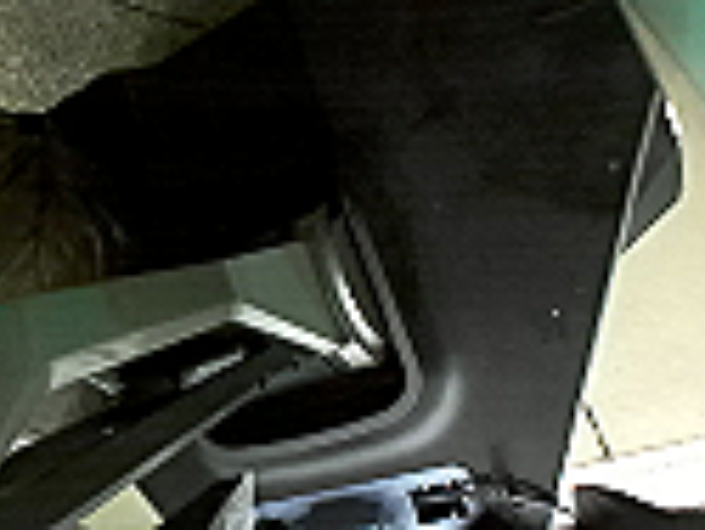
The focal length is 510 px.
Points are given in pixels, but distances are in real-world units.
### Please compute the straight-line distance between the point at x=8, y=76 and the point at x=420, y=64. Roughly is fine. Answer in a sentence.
The point at x=8, y=76 and the point at x=420, y=64 sit about 87 cm from each other.

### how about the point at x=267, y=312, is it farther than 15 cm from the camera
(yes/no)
Yes

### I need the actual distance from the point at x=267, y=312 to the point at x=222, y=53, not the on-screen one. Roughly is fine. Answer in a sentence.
The direct distance between the point at x=267, y=312 and the point at x=222, y=53 works out to 33 cm.

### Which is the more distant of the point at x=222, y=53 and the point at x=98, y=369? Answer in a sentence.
Seen from the camera, of the point at x=222, y=53 and the point at x=98, y=369 the further one is the point at x=222, y=53.

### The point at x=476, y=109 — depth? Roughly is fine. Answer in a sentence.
From the viewpoint of this photo, the point at x=476, y=109 is 40 cm away.

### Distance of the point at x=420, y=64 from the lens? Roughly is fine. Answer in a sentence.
The point at x=420, y=64 has a depth from the camera of 41 cm.

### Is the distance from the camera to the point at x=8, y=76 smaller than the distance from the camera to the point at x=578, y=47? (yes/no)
No

